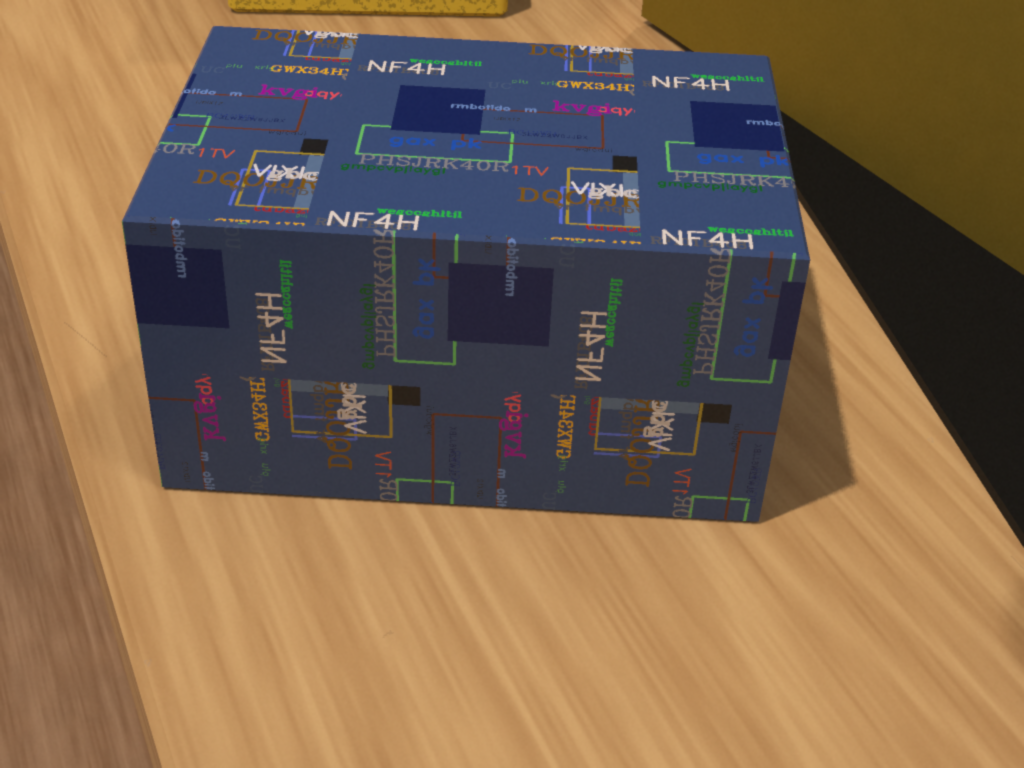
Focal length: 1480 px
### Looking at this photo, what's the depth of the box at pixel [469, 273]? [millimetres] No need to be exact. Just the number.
264

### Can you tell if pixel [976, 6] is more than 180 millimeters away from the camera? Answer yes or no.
Yes.

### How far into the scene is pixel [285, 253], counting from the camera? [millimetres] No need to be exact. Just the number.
263

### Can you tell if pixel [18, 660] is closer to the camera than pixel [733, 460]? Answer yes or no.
No.

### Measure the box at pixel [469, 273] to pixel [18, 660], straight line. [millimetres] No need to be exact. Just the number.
1024

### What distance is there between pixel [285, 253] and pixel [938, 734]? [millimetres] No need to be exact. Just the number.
143

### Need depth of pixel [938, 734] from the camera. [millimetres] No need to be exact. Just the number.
259

